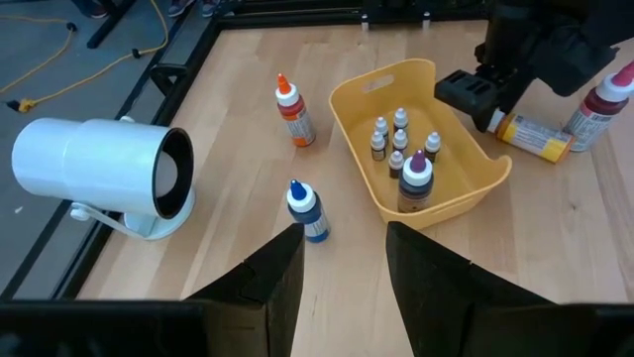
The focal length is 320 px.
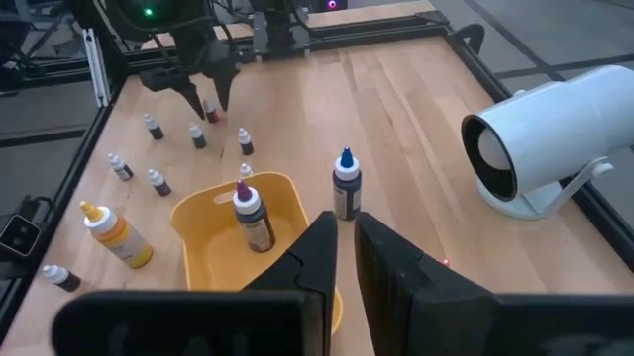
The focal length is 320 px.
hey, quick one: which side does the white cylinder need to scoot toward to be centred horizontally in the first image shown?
Right.
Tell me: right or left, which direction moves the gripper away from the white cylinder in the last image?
Left.
